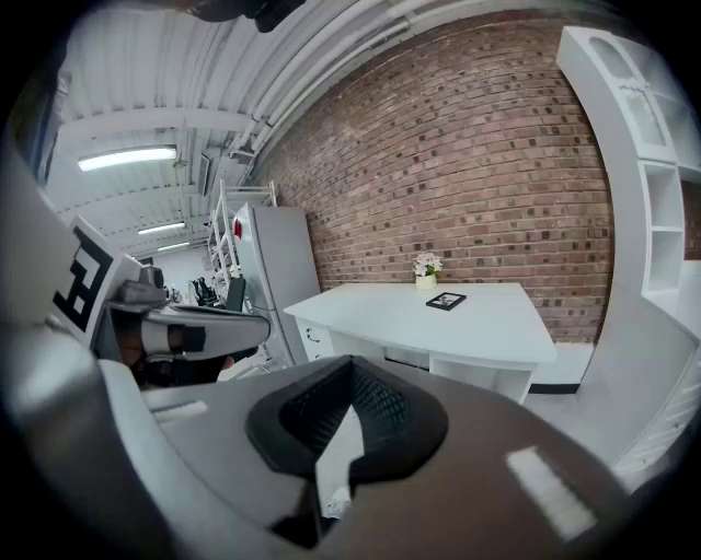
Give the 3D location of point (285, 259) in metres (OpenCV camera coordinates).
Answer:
(-0.562, -0.124, 1.295)

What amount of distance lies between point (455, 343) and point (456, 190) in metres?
0.77

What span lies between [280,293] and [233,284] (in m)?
0.47

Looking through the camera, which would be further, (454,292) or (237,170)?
(237,170)

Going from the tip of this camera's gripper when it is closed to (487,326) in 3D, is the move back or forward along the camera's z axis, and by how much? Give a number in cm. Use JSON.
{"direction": "forward", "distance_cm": 30.6}

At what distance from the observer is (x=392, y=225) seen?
3.385ft

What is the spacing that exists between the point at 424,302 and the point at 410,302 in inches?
2.64

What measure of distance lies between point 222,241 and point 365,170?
1.77 metres

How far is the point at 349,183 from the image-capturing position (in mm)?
1147

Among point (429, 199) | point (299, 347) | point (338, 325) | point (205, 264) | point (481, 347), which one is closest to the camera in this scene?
point (481, 347)

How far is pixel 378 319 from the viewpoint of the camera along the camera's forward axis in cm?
64.4

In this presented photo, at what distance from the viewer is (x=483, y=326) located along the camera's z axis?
1.385ft

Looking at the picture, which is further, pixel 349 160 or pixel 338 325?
pixel 349 160

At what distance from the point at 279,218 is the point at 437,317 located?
4.289 feet

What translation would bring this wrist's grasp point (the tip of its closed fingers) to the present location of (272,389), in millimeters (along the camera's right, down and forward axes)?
(-26, -7, -52)

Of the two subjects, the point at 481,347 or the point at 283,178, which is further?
the point at 283,178

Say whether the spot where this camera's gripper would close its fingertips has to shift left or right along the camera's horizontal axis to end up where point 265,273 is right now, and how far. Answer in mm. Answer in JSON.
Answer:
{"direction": "left", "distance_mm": 664}

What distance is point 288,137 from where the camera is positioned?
146.1 centimetres

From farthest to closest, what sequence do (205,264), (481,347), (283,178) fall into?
(205,264) > (283,178) > (481,347)

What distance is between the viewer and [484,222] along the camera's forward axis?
69.7cm

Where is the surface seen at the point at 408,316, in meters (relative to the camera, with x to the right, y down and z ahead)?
(0.209, 0.162, 0.611)

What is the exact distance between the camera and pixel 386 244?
1.10 m

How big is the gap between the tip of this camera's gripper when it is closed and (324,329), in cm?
73.9

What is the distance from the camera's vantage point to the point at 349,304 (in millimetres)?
879

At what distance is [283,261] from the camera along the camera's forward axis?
1278 mm

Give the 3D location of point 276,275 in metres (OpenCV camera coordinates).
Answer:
(-0.608, 0.002, 1.230)

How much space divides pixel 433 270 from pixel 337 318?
1.732 ft
